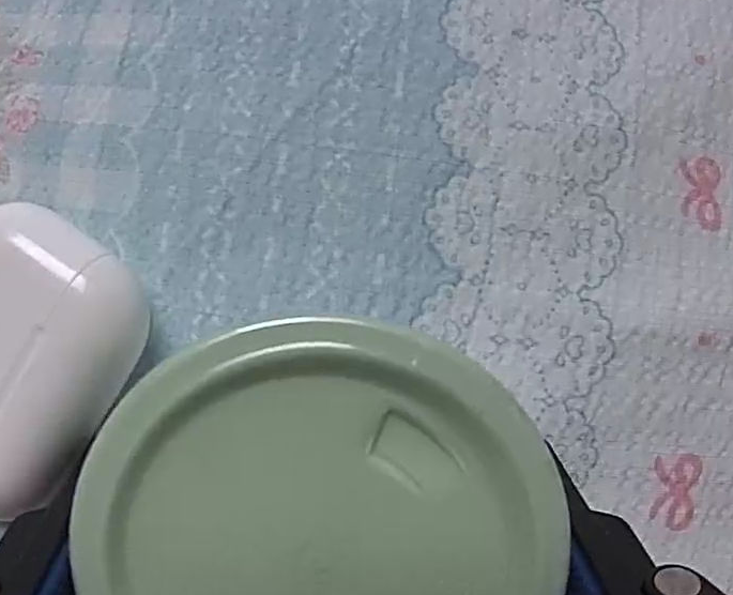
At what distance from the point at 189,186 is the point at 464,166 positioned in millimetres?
53

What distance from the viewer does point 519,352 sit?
11.9 cm

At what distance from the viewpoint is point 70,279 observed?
0.345 ft

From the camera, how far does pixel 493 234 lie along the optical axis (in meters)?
0.121

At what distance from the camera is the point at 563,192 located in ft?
0.400

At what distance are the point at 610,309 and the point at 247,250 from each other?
0.069 metres

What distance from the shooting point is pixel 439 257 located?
0.121m

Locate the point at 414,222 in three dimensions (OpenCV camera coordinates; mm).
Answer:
(9, -14, 122)

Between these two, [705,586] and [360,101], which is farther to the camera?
[360,101]

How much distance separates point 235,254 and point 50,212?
0.036m

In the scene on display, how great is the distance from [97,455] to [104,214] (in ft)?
0.187

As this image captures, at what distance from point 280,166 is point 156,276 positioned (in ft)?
0.104

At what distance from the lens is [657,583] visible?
0.252 feet

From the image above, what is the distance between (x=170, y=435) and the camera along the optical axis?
8.3 centimetres

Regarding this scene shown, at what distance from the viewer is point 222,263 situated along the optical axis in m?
0.121

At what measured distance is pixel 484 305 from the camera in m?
0.120

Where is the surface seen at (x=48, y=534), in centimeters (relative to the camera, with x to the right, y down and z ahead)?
(-4.5, 3.5, 8.3)

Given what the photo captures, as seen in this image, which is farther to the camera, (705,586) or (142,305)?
(142,305)

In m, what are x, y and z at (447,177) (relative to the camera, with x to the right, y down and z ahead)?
(0.015, -0.023, 0.122)

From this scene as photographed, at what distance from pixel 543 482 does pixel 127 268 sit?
79 millimetres

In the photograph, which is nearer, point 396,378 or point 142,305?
point 396,378
